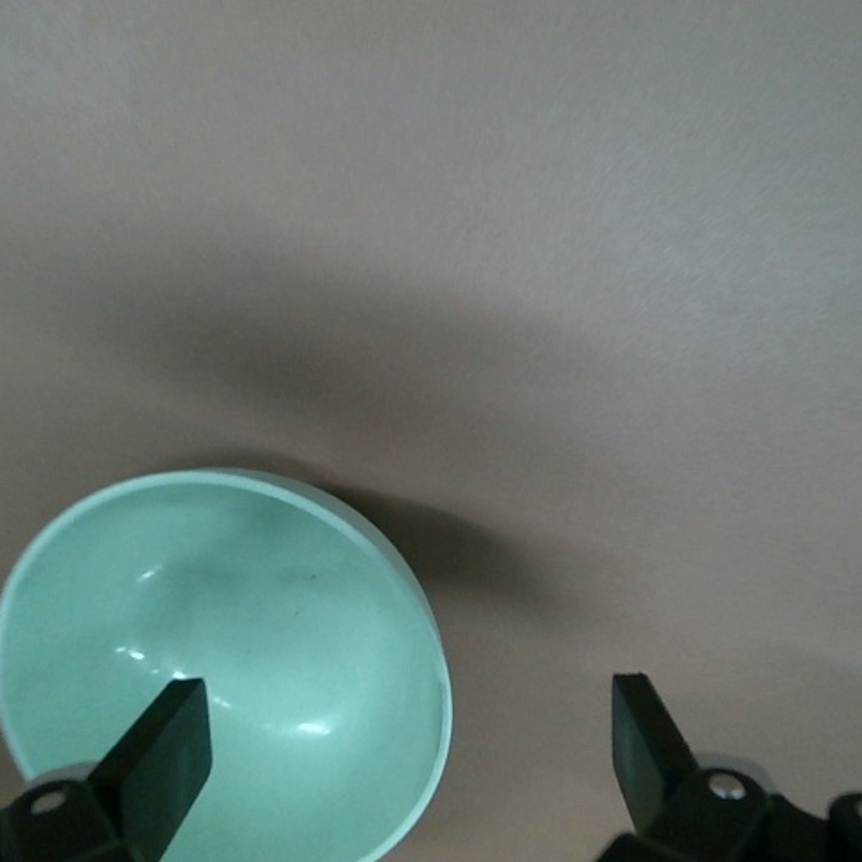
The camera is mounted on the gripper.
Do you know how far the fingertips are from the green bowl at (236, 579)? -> 4 in
